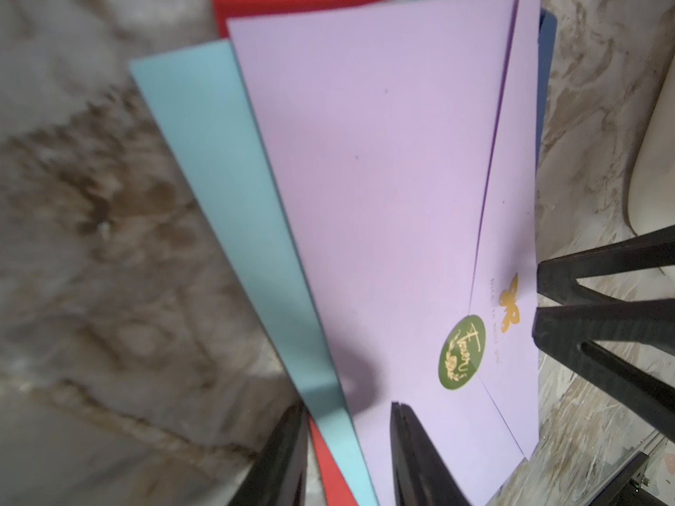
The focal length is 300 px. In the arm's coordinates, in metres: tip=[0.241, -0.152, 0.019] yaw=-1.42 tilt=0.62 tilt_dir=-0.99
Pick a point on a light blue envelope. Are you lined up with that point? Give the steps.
Light blue envelope: pixel (189, 80)
Where the gripper would land, going straight down: (343, 409)
Error right in the image ≈ -0.036 m
Error up in the image ≈ 0.089 m
Image right, in the arm's axes = (cos(yaw), sin(yaw)) = (cos(-1.42), sin(-1.42)) = (0.150, -0.989)
Image up, in the arm's axes = (-sin(yaw), cos(yaw)) = (0.989, 0.150)
Move = error right × image right + error up × image up = -0.036 × (0.150, -0.989) + 0.089 × (0.989, 0.150) = (0.083, 0.049) m
Goal = tip + move = (0.241, -0.152) + (0.083, 0.049) = (0.324, -0.103) m
Length of the move = √(0.083² + 0.049²) = 0.096 m
Lined up (within 0.02 m)? 0.096 ≥ 0.02, so no
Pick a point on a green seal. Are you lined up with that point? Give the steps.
Green seal: pixel (462, 352)
Where the gripper would land, going straight down: (343, 409)
Error right in the image ≈ 0.058 m
Error up in the image ≈ 0.002 m
Image right, in the arm's axes = (cos(yaw), sin(yaw)) = (cos(-1.42), sin(-1.42)) = (0.150, -0.989)
Image up, in the arm's axes = (-sin(yaw), cos(yaw)) = (0.989, 0.150)
Move = error right × image right + error up × image up = 0.058 × (0.150, -0.989) + 0.002 × (0.989, 0.150) = (0.011, -0.057) m
Goal = tip + move = (0.241, -0.152) + (0.011, -0.057) = (0.252, -0.209) m
Length of the move = √(0.011² + (-0.057)²) = 0.058 m
Lined up (within 0.02 m)? 0.058 ≥ 0.02, so no
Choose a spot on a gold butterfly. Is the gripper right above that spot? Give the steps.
Gold butterfly: pixel (509, 295)
Where the gripper would land, going straight down: (343, 409)
Error right in the image ≈ 0.090 m
Error up in the image ≈ 0.020 m
Image right, in the arm's axes = (cos(yaw), sin(yaw)) = (cos(-1.42), sin(-1.42)) = (0.150, -0.989)
Image up, in the arm's axes = (-sin(yaw), cos(yaw)) = (0.989, 0.150)
Move = error right × image right + error up × image up = 0.090 × (0.150, -0.989) + 0.020 × (0.989, 0.150) = (0.033, -0.086) m
Goal = tip + move = (0.241, -0.152) + (0.033, -0.086) = (0.274, -0.238) m
Length of the move = √(0.033² + (-0.086)²) = 0.092 m
Lined up (within 0.02 m)? 0.092 ≥ 0.02, so no
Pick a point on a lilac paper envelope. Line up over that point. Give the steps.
Lilac paper envelope: pixel (374, 86)
Where the gripper would land, going straight down: (343, 409)
Error right in the image ≈ 0.008 m
Error up in the image ≈ 0.093 m
Image right, in the arm's axes = (cos(yaw), sin(yaw)) = (cos(-1.42), sin(-1.42)) = (0.150, -0.989)
Image up, in the arm's axes = (-sin(yaw), cos(yaw)) = (0.989, 0.150)
Move = error right × image right + error up × image up = 0.008 × (0.150, -0.989) + 0.093 × (0.989, 0.150) = (0.093, 0.006) m
Goal = tip + move = (0.241, -0.152) + (0.093, 0.006) = (0.334, -0.146) m
Length of the move = √(0.093² + 0.006²) = 0.093 m
Lined up to begin with (within 0.02 m)? 0.093 ≥ 0.02, so no
